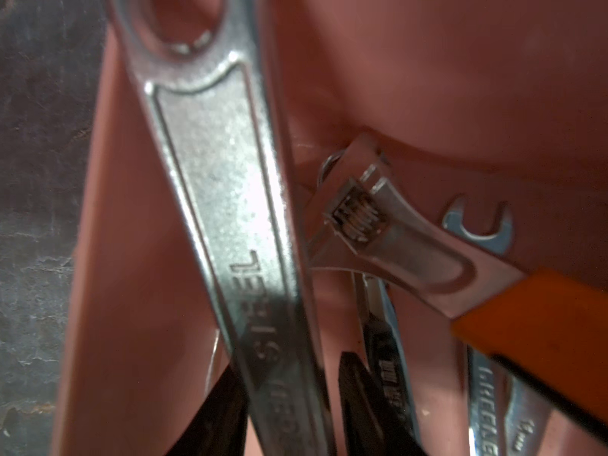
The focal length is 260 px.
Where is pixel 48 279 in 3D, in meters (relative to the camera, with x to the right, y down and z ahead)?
(-0.169, 0.032, 0.160)

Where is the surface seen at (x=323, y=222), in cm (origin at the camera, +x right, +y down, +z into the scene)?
(0.7, -0.2, 9.5)

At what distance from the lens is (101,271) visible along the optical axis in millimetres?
50

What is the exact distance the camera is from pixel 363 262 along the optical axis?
0.089 meters

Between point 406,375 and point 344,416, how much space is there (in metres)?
0.039

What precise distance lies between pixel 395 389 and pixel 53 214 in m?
0.217

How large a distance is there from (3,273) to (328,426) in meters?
0.238

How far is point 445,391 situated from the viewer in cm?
11.3

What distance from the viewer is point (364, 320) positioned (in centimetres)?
11.1

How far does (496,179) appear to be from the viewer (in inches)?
4.17

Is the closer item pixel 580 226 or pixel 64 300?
pixel 580 226

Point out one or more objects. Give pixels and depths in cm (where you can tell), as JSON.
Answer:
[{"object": "small open-end wrench", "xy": [493, 243]}, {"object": "large wrench", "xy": [230, 197]}, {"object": "adjustable wrench", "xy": [385, 236], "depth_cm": 8.4}]

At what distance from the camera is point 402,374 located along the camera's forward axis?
10.4 cm

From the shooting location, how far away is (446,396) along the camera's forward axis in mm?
113

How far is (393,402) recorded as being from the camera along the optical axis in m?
0.103

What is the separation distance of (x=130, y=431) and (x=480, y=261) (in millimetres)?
102

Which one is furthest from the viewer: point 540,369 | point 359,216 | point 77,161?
point 77,161

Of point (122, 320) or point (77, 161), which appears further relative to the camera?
point (77, 161)
